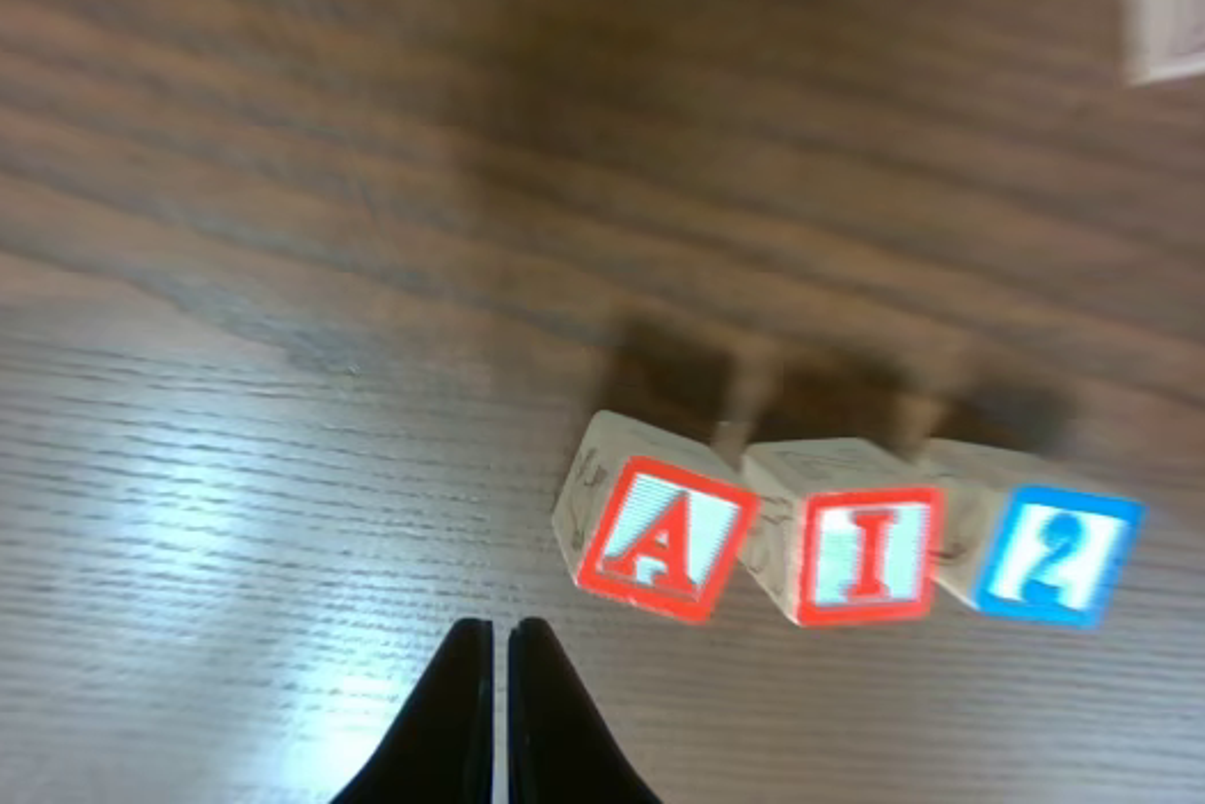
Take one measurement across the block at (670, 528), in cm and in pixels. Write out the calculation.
Actual size: about 3.9 cm
Edges: (563, 485), (736, 554)
Size in the image = sqrt((736 - 563)^2 + (554 - 485)^2) = 186 px
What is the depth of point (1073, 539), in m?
0.150
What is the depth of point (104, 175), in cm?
14.6
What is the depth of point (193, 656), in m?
0.175
